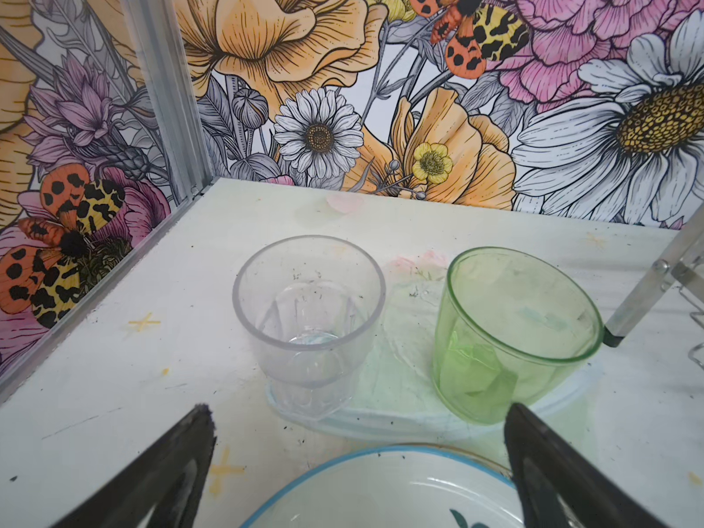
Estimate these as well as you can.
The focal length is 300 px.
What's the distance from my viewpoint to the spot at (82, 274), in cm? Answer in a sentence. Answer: The distance from the camera to the spot at (82, 274) is 31.8 cm.
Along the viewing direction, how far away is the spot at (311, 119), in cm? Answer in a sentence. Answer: The depth of the spot at (311, 119) is 41.3 cm.
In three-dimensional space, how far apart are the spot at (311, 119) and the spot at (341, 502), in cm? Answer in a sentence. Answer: A straight line from the spot at (311, 119) to the spot at (341, 502) would be 40.3 cm long.
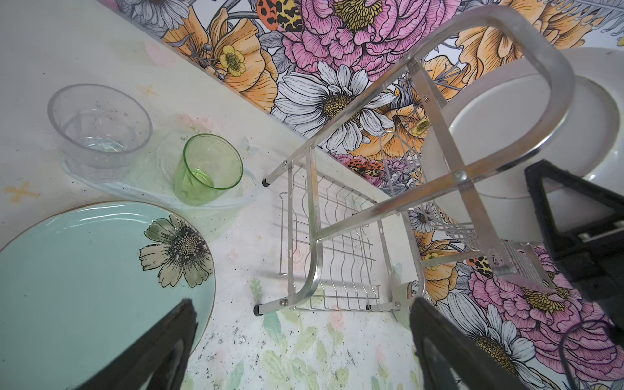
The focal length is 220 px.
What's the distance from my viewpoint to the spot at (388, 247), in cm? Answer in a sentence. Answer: The distance from the camera to the spot at (388, 247) is 72.8 cm.
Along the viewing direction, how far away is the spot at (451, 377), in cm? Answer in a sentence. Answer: The depth of the spot at (451, 377) is 8.1 cm.
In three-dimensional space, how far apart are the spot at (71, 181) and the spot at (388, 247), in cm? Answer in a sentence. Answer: A straight line from the spot at (71, 181) to the spot at (388, 247) would be 75.4 cm long.
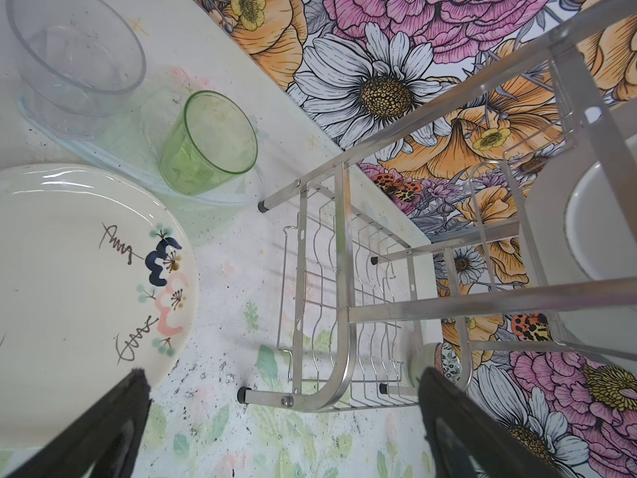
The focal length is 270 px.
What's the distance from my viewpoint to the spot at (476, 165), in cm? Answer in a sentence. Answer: The distance from the camera to the spot at (476, 165) is 69.9 cm.
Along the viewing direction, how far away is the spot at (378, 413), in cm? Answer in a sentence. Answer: The depth of the spot at (378, 413) is 50.5 cm.
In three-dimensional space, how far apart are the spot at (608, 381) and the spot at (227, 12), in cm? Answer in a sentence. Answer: A straight line from the spot at (608, 381) to the spot at (227, 12) would be 100.8 cm long.
